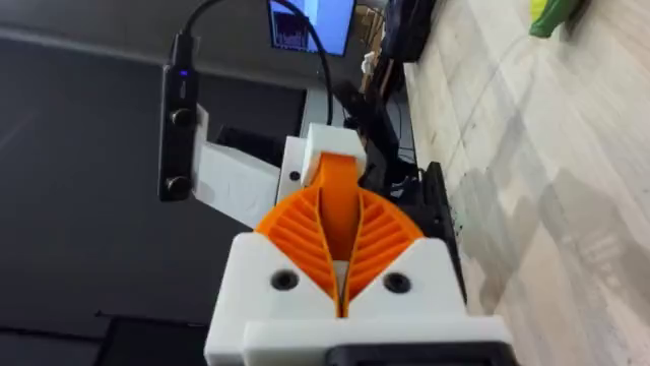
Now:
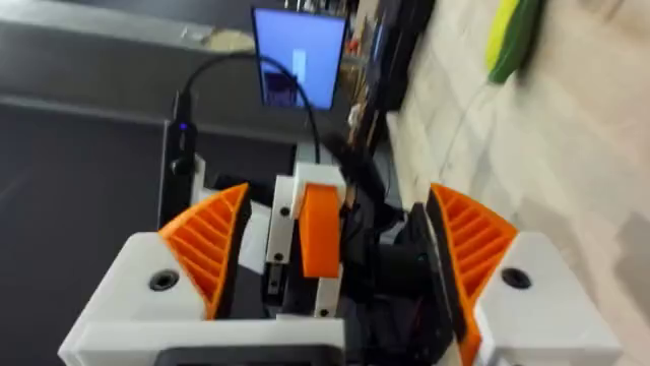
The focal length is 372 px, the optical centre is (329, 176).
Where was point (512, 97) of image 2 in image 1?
[556, 52]
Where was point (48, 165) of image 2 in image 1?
[54, 104]
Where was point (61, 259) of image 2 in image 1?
[73, 199]
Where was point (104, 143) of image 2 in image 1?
[109, 84]
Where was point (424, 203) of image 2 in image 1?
[441, 164]
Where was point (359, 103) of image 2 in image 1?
[373, 49]
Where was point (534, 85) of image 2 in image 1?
[585, 41]
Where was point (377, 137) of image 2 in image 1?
[391, 86]
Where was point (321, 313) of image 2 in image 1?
hidden
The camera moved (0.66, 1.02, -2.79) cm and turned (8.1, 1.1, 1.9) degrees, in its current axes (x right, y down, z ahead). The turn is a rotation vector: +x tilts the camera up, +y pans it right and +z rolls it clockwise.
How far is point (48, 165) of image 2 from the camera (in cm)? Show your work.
Same point in image 1: (54, 104)
Lens distortion: small
Corrected for the turn = (54, 104) rotated by (-8.1, -1.1, -1.9) degrees = (46, 166)
Parallax in x = 46 − 48 = -2 px, too small to triangulate
Estimated depth ≈ 298.3 cm
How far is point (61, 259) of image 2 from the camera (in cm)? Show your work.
Same point in image 1: (73, 199)
Lens distortion: small
Corrected for the turn = (73, 199) rotated by (-8.1, -1.1, -1.9) degrees = (59, 262)
Parallax in y = 262 − 259 = 3 px, too small to triangulate
Estimated depth ≈ 241.7 cm
